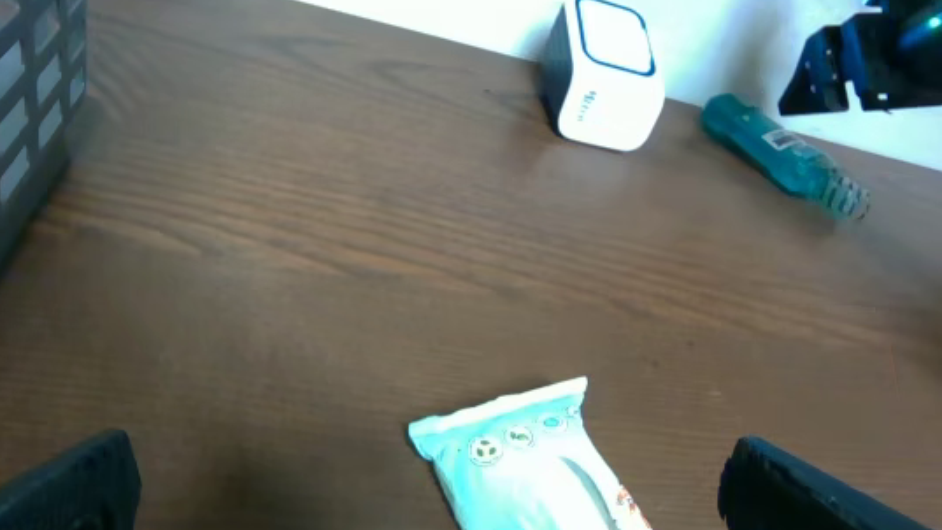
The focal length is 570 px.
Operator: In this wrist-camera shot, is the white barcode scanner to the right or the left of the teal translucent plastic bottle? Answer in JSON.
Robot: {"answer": "left"}
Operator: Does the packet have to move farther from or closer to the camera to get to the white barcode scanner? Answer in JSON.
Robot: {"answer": "farther"}
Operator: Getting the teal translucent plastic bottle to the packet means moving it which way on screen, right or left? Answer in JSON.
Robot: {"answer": "left"}
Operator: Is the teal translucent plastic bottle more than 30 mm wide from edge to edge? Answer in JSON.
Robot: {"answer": true}
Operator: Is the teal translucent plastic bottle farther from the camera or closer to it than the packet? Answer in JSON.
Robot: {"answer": "farther"}
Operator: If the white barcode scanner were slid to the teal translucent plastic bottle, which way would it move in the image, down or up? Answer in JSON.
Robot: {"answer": "down"}
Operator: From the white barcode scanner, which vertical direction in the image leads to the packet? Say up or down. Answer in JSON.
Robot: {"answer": "down"}
